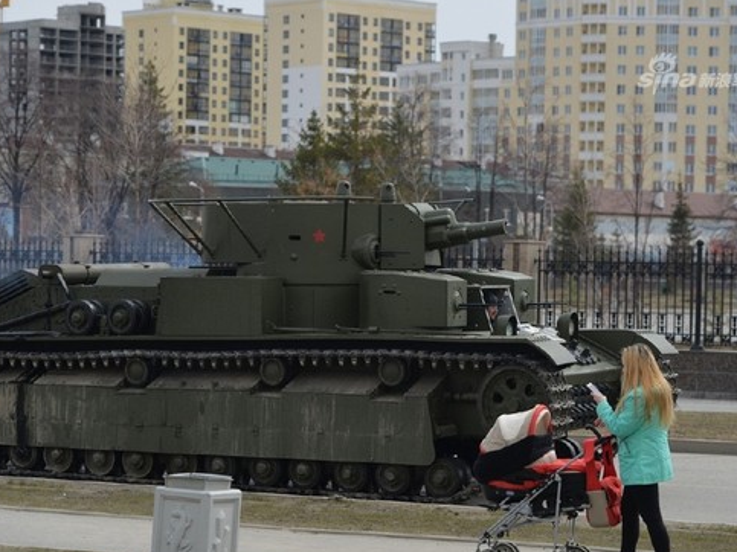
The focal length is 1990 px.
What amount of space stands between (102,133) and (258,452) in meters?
51.5

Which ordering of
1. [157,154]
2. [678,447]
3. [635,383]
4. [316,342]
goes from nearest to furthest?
[635,383], [316,342], [678,447], [157,154]

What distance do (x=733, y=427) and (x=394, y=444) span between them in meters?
7.34

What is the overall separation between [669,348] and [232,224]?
15.3 ft

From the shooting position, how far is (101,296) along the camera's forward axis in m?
20.1

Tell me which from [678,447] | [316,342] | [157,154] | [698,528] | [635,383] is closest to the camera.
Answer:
[635,383]

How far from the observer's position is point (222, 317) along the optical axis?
19333 millimetres

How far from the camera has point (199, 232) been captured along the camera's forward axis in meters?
21.2

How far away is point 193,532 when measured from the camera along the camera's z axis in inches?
489

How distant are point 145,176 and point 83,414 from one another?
44.8 m

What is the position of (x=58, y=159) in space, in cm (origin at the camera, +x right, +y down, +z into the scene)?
(-1197, -451, 7684)

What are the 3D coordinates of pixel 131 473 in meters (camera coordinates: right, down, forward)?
(-2.38, 1.99, 20.00)

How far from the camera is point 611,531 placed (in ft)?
51.3

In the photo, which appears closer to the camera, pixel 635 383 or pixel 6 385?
pixel 635 383

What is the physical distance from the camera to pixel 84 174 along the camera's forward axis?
68.4m

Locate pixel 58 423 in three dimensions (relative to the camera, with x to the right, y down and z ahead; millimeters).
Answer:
(-3155, 1500, 20226)

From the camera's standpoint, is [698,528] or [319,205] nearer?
[698,528]

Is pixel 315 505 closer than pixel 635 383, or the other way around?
pixel 635 383

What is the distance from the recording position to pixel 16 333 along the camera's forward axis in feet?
66.8

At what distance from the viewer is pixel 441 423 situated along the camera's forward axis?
1889 centimetres

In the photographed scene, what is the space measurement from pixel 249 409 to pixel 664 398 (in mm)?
7004

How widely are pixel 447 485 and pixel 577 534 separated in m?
3.15

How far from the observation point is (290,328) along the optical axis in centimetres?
1950
